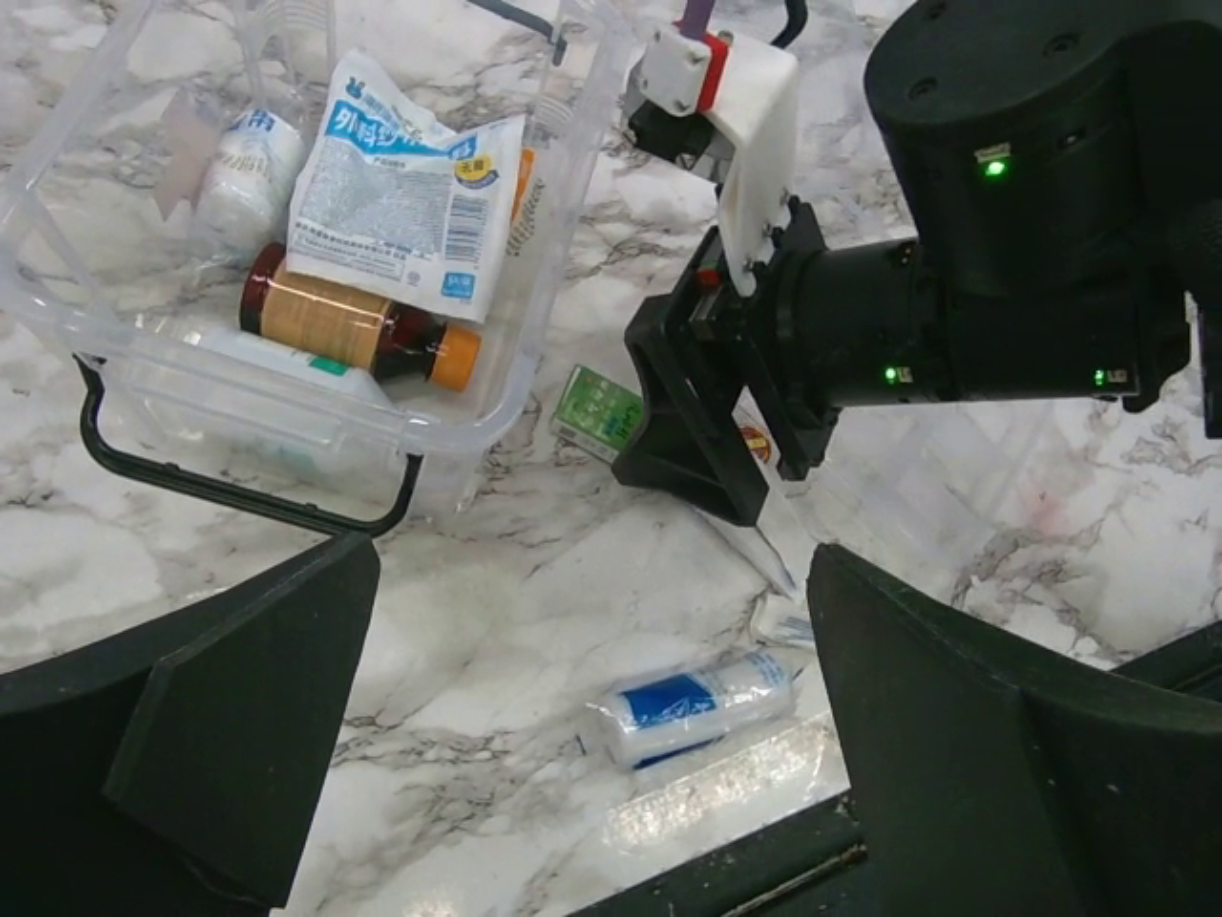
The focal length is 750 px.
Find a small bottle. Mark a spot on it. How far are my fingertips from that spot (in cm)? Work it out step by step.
Where the fingertips would meet: pixel (583, 562), depth ≈ 14.9 cm
Small bottle: pixel (363, 329), depth ≈ 31.8 cm
Forward = object depth - fingertip depth = 31.8 - 14.9 = 16.9 cm
Right of the fingertips ≈ -10.1 cm
Down from the fingertips ≈ -7.8 cm
Straight-line distance = √(forward² + right² + down²) = √(16.9² + (-10.1)² + (-7.8)²) = 21.2 cm
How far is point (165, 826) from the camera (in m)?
0.081
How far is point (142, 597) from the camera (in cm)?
30.1
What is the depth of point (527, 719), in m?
0.331
